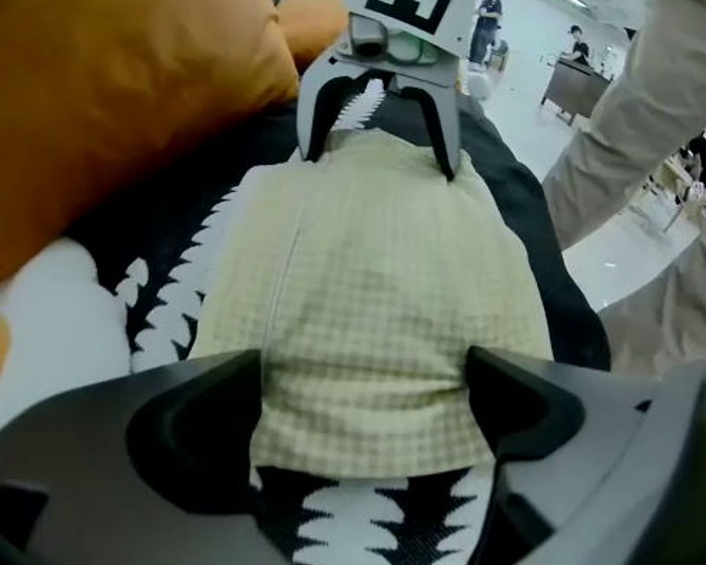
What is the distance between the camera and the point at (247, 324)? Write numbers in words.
Eleven centimetres.
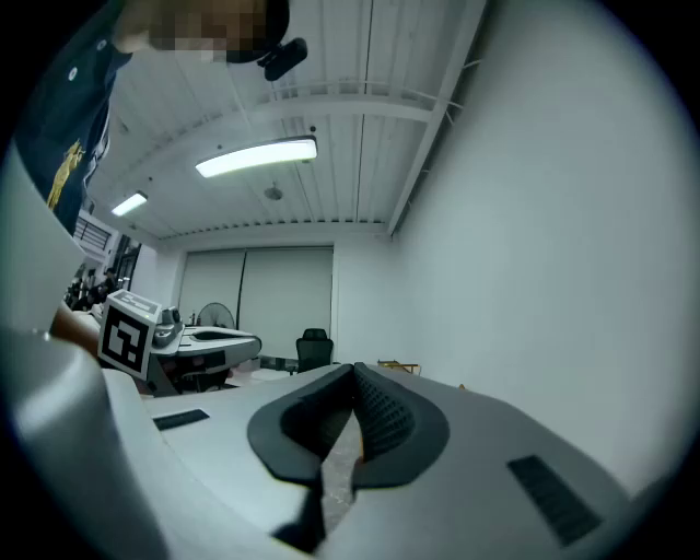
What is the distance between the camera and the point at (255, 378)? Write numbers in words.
Two hundred thirty centimetres.
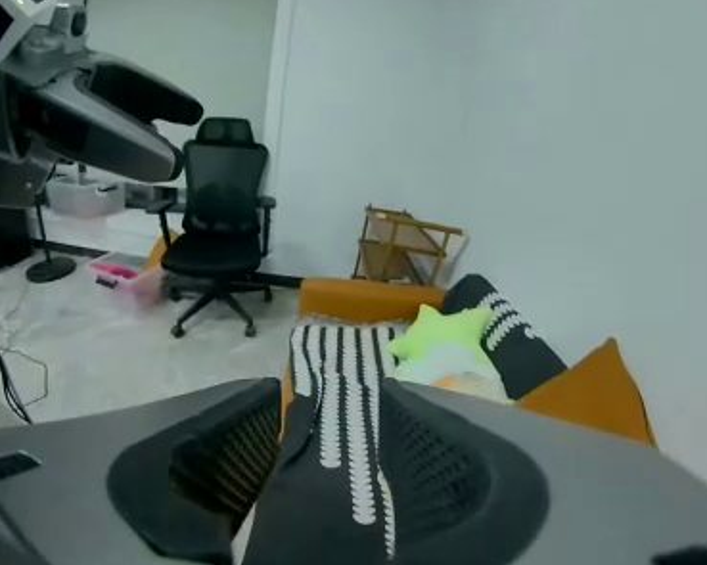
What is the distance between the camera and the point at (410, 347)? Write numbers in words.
One hundred two centimetres.
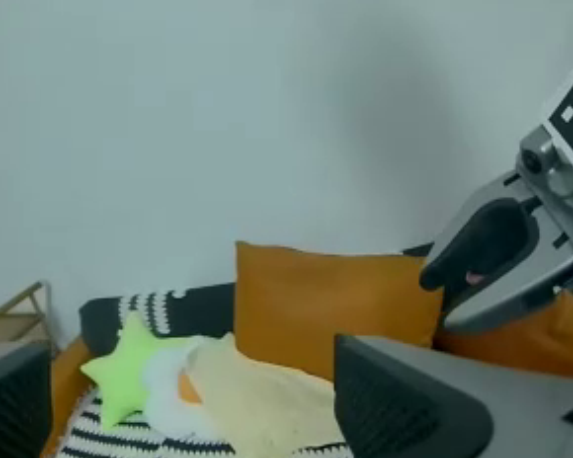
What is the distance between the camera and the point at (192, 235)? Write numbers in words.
Ninety-three centimetres.
